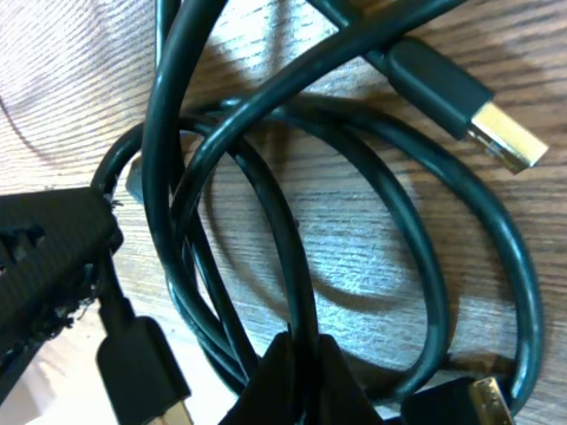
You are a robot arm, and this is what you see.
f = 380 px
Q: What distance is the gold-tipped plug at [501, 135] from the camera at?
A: Approximately 6.5 cm.
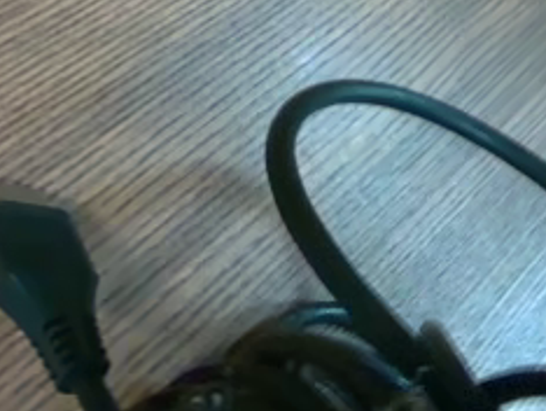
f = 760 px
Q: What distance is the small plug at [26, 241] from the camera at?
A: Approximately 15.0 cm.
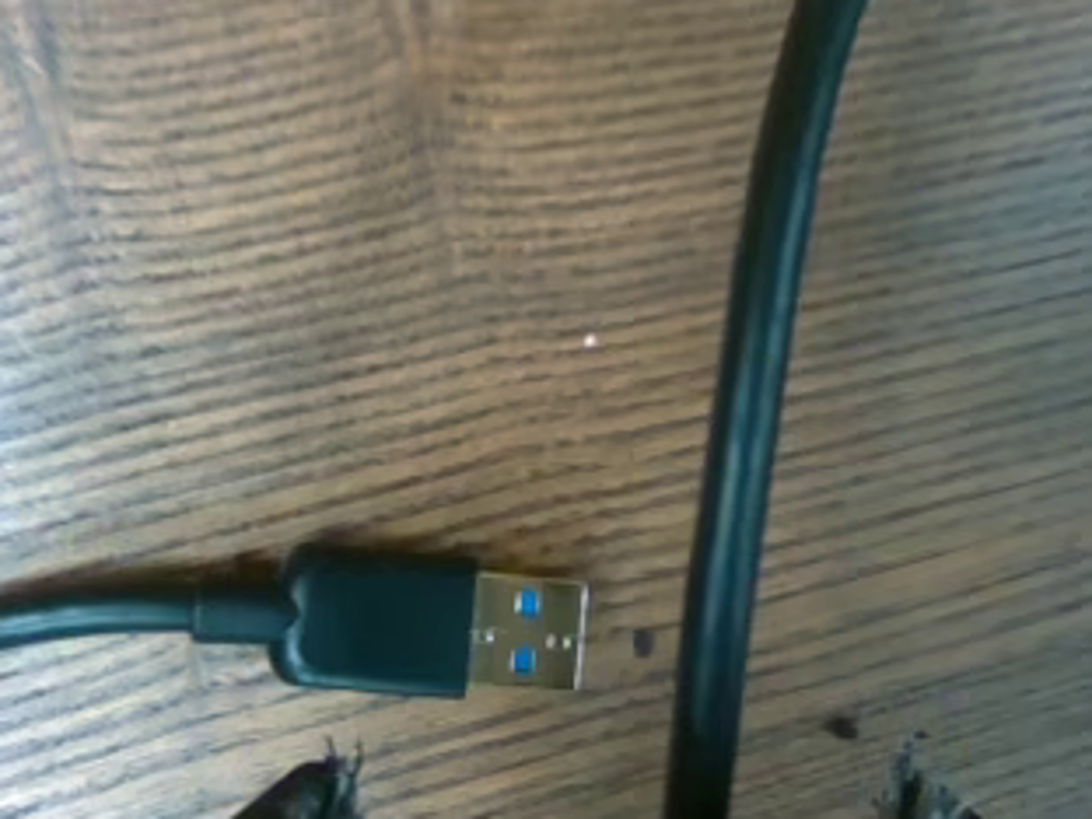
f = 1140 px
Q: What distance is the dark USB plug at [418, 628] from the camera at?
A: Approximately 12.2 cm.
